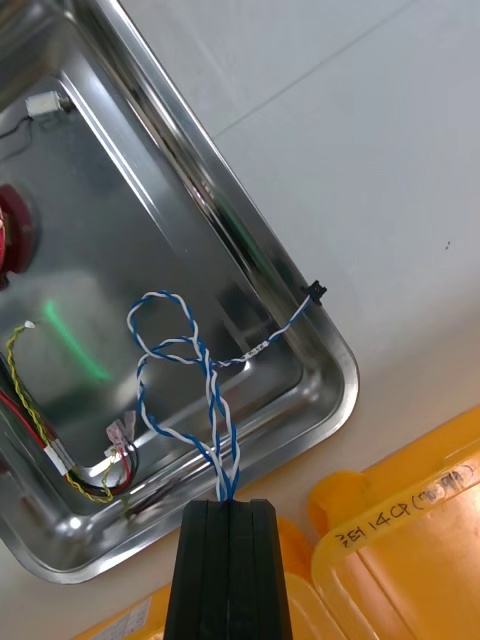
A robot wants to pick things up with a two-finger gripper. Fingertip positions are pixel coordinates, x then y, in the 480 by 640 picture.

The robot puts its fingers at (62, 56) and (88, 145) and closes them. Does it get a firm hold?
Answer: No

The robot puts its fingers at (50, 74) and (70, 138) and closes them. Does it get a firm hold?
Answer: Yes

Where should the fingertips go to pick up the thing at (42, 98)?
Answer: [[42, 85], [58, 135]]

